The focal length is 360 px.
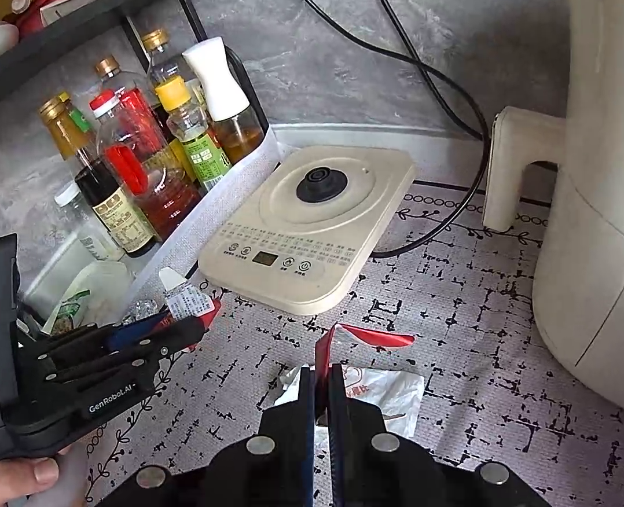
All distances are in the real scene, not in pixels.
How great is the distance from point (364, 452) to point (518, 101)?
0.339 meters

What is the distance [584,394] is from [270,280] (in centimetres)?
26.9

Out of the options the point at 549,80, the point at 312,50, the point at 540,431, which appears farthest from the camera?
the point at 312,50

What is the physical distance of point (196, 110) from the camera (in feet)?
1.257

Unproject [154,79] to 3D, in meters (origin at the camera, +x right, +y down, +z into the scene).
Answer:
(-0.203, -0.231, 0.393)

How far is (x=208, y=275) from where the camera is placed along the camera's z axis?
33.7cm

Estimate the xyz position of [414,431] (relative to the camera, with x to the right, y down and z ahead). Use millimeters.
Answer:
(67, 115, 204)

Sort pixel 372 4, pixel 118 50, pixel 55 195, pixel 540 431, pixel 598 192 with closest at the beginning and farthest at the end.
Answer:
pixel 598 192 → pixel 540 431 → pixel 372 4 → pixel 55 195 → pixel 118 50

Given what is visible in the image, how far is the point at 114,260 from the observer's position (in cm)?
46.0

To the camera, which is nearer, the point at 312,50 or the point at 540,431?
the point at 540,431

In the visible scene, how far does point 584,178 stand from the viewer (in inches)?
5.06

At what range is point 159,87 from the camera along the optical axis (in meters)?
0.346

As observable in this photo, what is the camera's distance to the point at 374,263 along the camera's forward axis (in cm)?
32.2

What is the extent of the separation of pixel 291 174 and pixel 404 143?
13.7 cm

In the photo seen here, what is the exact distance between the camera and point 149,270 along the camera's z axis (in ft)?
1.190

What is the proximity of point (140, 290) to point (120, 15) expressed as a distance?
1.236 feet

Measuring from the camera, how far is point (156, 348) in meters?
0.186

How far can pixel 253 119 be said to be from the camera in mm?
429

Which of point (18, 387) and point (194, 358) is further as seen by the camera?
point (194, 358)

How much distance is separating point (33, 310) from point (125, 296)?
0.224 m

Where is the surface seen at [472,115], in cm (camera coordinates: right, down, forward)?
(16.1, -14.4, 31.8)

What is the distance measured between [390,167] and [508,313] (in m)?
0.199
